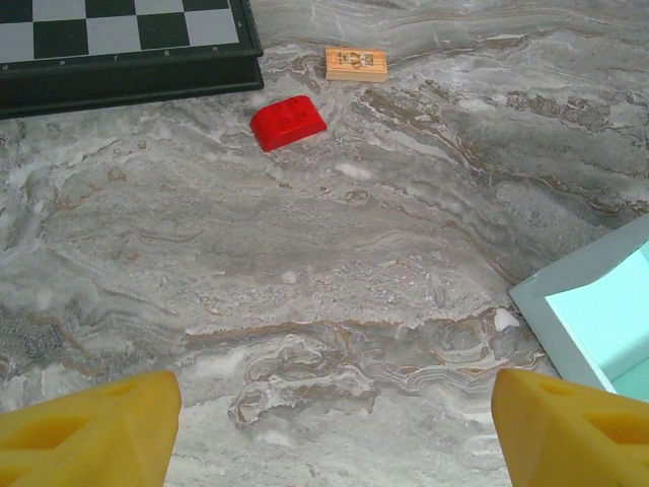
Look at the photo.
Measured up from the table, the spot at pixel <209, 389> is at 0 millimetres.
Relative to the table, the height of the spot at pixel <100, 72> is 35 millimetres.
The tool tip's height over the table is 207 millimetres.
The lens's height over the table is 305 millimetres.
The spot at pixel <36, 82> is 32 millimetres above the table.
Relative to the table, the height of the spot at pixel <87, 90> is 19 millimetres.
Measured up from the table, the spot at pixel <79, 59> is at 41 millimetres.
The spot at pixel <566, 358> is 22 millimetres above the table.
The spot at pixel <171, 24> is 42 millimetres above the table.
